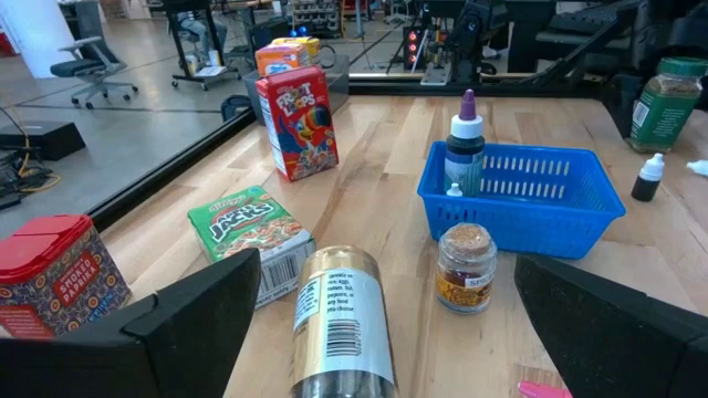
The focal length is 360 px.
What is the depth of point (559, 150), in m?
0.39
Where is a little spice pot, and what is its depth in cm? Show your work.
Location: (465, 265)
Endpoints: (462, 312), (470, 224)
Apparent size = √((470 − 462)² + (312 − 224)²) = 88 px
Physical size ≈ 7.4 cm
Depth = focal length × physical size ÷ apparent size = 360 × 7.4 ÷ 88 = 30.3 cm
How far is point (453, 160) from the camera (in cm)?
39.0
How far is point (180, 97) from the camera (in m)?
3.60
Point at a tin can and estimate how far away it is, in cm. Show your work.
Location: (336, 321)
Endpoints: (293, 321), (386, 321)
Apparent size = 386 − 293 = 93 px
Physical size ≈ 6.1 cm
Depth = focal length × physical size ÷ apparent size = 360 × 6.1 ÷ 93 = 23.6 cm
